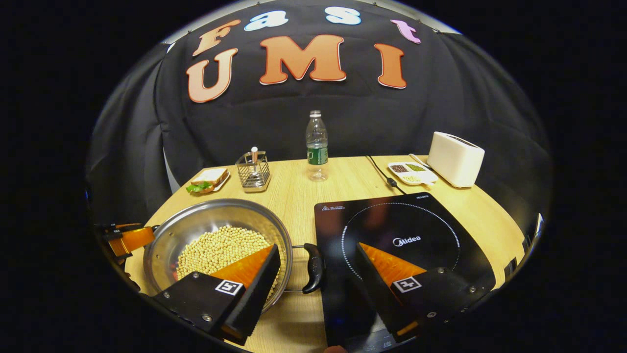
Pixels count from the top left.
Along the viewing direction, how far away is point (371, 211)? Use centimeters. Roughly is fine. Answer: 27
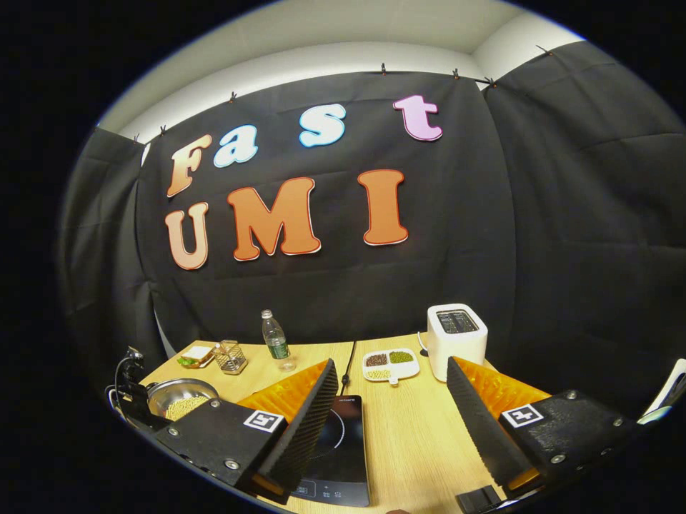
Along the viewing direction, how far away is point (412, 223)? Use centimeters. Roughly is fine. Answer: 84
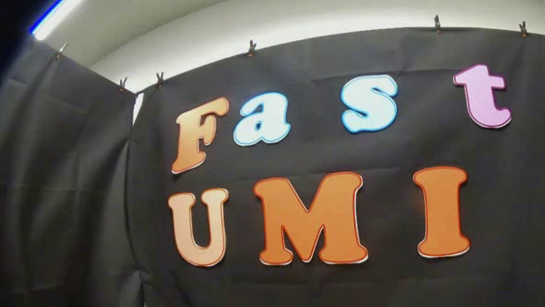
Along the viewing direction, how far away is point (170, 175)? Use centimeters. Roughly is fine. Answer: 127
